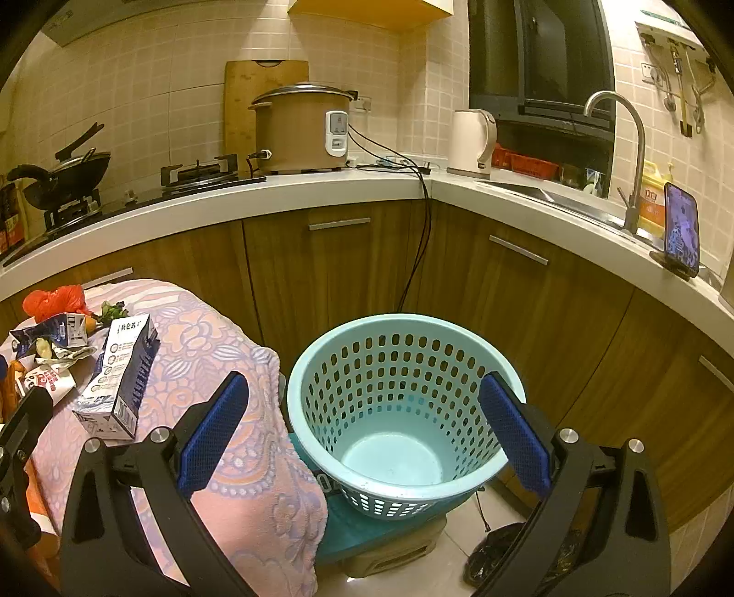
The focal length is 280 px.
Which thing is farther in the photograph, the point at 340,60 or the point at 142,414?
the point at 340,60

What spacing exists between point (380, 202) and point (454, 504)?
636 mm

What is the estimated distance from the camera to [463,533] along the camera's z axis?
537 mm

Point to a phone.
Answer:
[681, 230]

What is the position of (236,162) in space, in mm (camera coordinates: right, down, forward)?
(-362, -381, 660)

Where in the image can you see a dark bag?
[496, 551]

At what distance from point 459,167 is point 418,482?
893mm

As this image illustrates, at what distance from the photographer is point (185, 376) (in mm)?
221

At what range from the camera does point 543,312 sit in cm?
47.0

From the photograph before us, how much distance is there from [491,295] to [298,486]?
538 mm

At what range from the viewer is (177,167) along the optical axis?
1.872 feet

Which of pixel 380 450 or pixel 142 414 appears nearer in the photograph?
pixel 142 414

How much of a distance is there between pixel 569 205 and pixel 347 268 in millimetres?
730

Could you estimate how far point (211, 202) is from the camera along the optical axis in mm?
407

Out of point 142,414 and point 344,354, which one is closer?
point 142,414

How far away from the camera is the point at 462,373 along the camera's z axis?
38.6 cm

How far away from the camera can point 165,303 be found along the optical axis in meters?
0.31

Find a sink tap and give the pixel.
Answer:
(641, 151)

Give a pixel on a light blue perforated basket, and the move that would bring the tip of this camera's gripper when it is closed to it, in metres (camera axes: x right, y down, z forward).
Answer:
[399,413], offset (0.058, 0.169, 0.344)

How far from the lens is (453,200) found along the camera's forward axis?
1.934 feet

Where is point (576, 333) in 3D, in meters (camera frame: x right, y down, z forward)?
(0.385, 0.062, 0.411)
